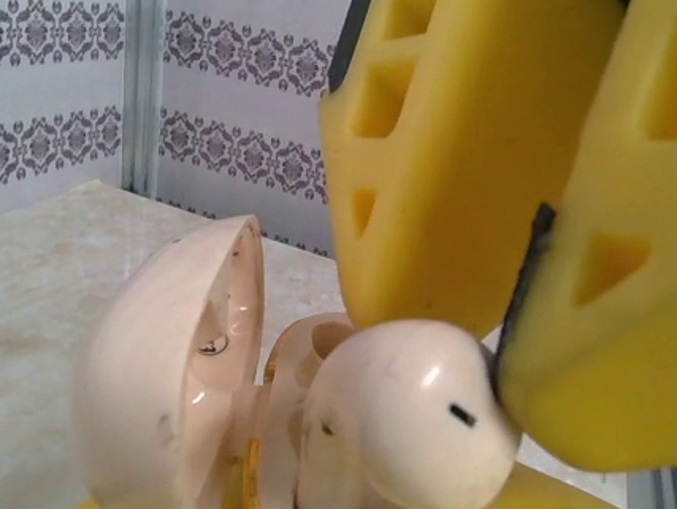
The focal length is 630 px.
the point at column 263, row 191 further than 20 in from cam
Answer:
yes
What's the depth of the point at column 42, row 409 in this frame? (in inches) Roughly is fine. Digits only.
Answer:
18
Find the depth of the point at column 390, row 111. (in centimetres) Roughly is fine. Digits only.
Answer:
8
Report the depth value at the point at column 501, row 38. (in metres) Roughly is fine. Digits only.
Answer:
0.07
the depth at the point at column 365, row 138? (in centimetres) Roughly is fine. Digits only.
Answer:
8
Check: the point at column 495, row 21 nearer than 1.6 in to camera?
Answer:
no
